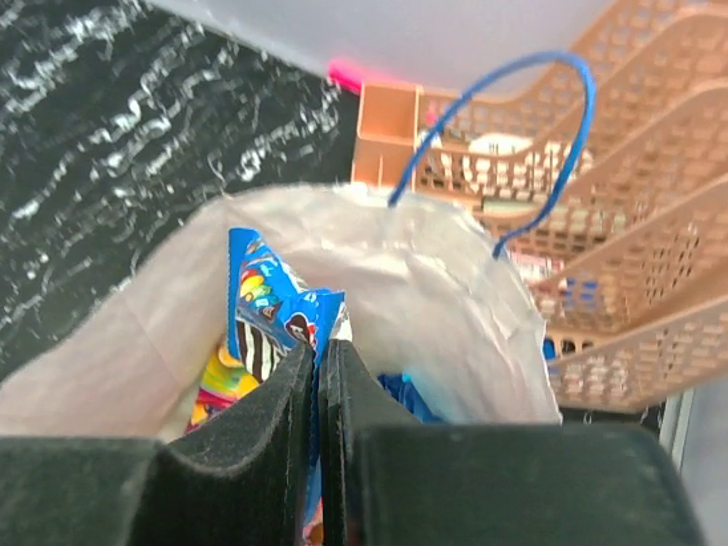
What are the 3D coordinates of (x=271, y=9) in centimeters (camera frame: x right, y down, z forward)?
(-12.3, -34.9, 69.7)

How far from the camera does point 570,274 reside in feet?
1.512

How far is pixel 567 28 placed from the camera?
0.564 m

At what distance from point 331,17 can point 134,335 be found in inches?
20.89

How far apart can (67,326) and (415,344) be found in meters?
0.353

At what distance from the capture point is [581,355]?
0.416 m

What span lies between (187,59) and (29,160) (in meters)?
0.243

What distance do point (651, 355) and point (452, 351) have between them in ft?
0.522

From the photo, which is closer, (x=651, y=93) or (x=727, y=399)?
(x=651, y=93)

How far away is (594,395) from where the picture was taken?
0.499 meters

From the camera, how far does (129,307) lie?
26.4 cm

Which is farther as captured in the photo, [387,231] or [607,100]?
[607,100]

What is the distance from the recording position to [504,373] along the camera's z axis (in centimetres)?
33.7

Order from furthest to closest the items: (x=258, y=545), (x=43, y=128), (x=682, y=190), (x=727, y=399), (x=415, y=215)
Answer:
1. (x=43, y=128)
2. (x=727, y=399)
3. (x=682, y=190)
4. (x=415, y=215)
5. (x=258, y=545)

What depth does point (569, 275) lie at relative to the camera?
0.463 meters

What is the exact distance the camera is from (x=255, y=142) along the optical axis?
0.651 metres

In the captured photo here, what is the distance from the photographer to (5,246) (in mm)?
546

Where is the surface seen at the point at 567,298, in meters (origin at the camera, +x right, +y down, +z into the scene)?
(0.195, 0.024, 0.505)

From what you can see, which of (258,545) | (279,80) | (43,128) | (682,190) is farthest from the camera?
(279,80)

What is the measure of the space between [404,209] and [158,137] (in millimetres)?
439

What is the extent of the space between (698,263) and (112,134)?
635 mm

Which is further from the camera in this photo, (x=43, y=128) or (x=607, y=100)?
(x=43, y=128)

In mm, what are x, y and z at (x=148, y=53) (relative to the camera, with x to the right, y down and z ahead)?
(-291, -296, 702)
